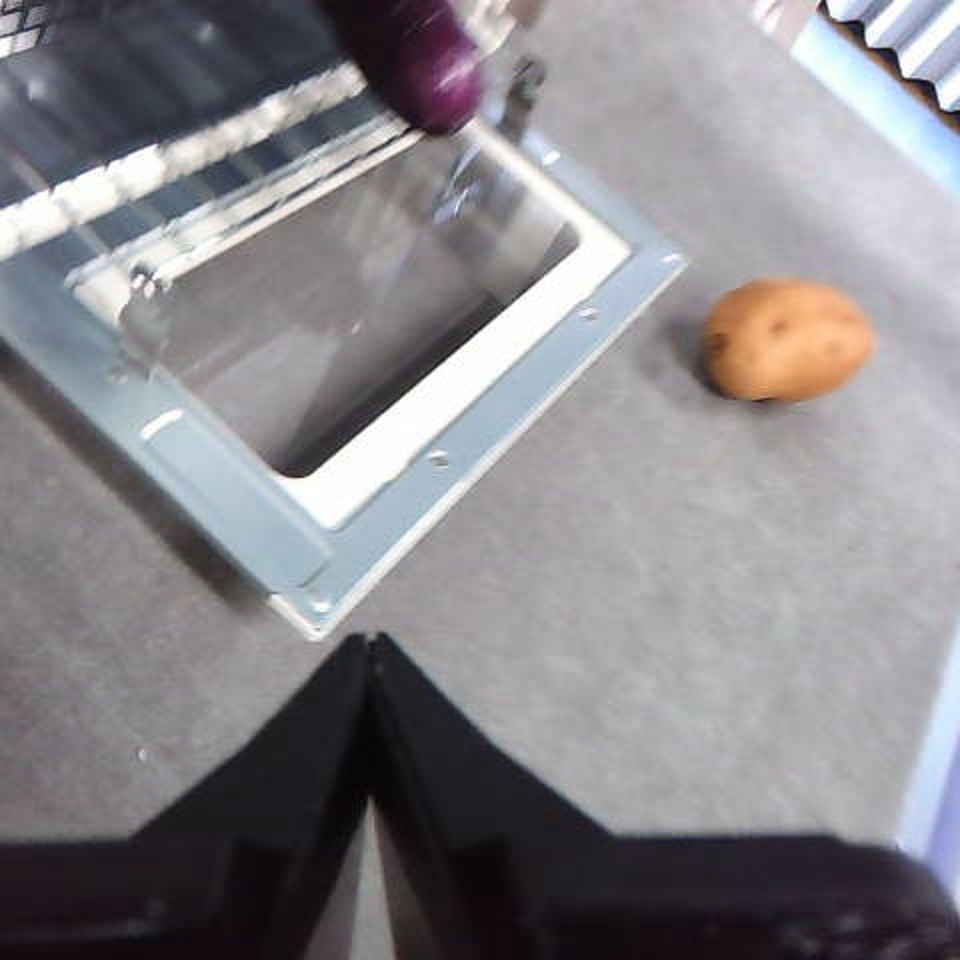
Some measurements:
Work out how much the end effector should move sideways and vertically to point at the eggplant. Reply in plain English. Answer: Approximately 0.6 in to the right and 4.0 in up.
Is the potato less than 40 in away from the gripper tips or not? Answer: Yes
What's the depth of the eggplant in this frame? Reply in plain English. Answer: I'd say 12.5 in.
